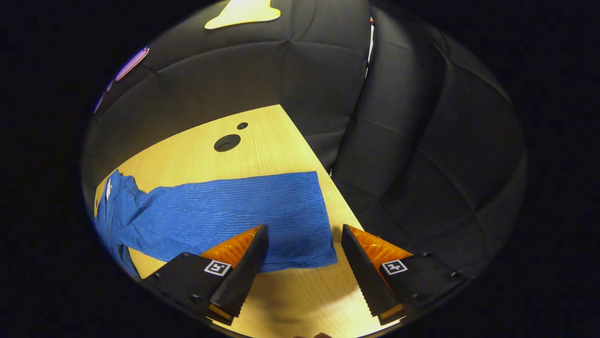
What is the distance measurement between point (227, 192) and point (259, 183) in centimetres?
4.6

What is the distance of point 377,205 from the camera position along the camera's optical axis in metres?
0.772

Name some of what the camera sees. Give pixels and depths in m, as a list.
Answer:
- wooden table (262, 155): 0.238 m

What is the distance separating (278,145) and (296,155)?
0.043 m

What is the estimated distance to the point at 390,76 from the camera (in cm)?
29.6

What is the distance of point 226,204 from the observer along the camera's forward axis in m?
0.166

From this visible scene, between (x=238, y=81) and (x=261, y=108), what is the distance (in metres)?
0.112

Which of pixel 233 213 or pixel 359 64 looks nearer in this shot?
pixel 233 213

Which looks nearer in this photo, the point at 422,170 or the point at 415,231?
the point at 422,170

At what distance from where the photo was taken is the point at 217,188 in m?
0.179

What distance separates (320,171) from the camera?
0.710 ft

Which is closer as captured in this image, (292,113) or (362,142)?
(292,113)

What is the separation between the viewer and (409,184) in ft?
1.683

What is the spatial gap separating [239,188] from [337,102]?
42.7 cm

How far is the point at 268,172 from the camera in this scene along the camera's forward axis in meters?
0.215

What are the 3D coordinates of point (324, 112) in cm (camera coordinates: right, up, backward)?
(7.7, 22.2, -45.3)

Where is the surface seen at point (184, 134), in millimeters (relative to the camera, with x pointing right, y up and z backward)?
(-314, 118, -303)

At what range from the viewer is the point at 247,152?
9.54 inches
